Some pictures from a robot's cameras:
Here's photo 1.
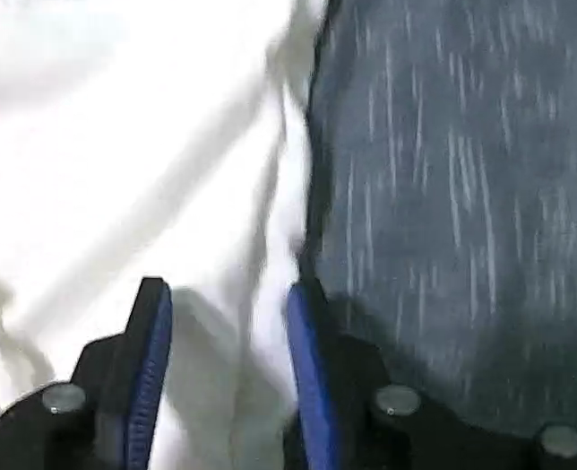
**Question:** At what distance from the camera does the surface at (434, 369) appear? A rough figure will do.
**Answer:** ~0.13 meters

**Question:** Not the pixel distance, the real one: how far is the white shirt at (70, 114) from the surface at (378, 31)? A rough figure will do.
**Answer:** ~0.10 meters

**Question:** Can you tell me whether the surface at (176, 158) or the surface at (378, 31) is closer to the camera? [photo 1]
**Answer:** The surface at (176, 158)

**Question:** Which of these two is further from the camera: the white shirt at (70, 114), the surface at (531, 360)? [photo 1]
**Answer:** The white shirt at (70, 114)

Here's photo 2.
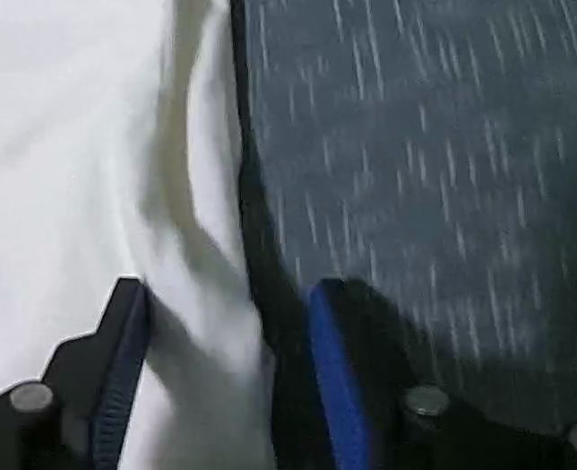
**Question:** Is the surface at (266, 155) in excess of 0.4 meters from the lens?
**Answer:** No

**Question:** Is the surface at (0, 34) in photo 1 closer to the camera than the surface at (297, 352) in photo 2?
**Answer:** No

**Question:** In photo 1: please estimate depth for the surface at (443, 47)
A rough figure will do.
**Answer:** ~0.16 meters

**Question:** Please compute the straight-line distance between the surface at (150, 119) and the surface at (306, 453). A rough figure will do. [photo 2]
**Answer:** ~0.10 meters

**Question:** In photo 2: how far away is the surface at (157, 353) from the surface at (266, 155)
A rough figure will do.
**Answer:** ~0.06 meters

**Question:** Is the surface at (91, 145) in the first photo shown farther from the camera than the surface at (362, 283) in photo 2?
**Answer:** Yes

